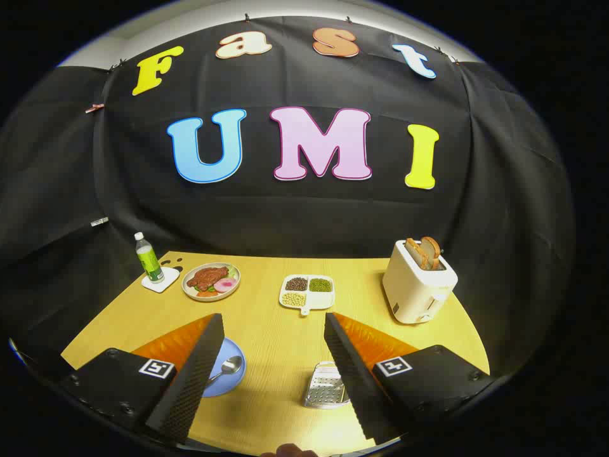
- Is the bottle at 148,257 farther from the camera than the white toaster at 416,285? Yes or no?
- yes
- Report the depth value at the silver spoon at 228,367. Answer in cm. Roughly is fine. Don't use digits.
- thirty-two centimetres
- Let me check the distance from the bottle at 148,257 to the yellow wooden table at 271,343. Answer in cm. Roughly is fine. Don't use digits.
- fifty-two centimetres
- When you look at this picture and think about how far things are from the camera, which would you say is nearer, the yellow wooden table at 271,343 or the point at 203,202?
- the yellow wooden table at 271,343
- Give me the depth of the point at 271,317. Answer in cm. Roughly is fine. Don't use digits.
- fifty centimetres
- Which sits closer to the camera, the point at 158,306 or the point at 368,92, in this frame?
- the point at 158,306
